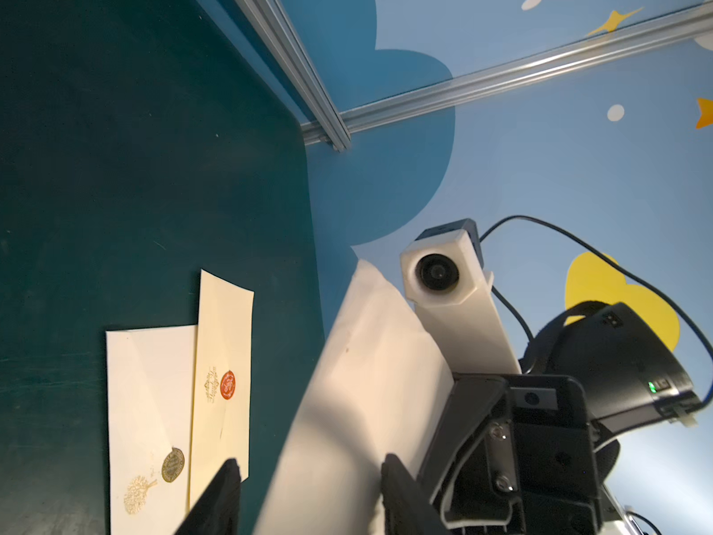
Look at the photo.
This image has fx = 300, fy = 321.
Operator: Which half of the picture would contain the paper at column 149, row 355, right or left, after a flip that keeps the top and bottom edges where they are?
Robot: right
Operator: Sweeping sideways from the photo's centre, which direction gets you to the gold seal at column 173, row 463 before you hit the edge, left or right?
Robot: left
